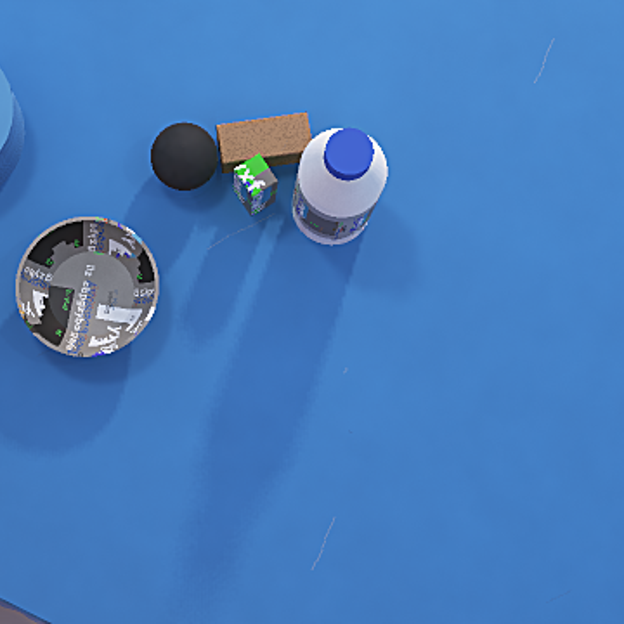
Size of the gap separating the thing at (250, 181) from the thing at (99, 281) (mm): 77mm
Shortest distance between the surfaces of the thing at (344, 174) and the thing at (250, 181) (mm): 12mm
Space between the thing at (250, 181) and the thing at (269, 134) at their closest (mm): 5mm
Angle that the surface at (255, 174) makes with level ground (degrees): 0 degrees
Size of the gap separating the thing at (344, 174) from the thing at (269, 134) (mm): 8mm
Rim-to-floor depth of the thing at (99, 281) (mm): 26mm
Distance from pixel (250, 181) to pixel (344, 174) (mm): 92mm
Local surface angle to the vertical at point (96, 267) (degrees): 90 degrees
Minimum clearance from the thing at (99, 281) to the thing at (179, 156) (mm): 43mm
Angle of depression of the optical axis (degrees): 78 degrees
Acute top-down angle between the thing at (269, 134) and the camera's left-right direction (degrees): 9 degrees
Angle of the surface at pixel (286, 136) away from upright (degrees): 90 degrees
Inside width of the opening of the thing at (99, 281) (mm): 92mm
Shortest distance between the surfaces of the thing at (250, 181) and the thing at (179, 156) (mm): 15mm
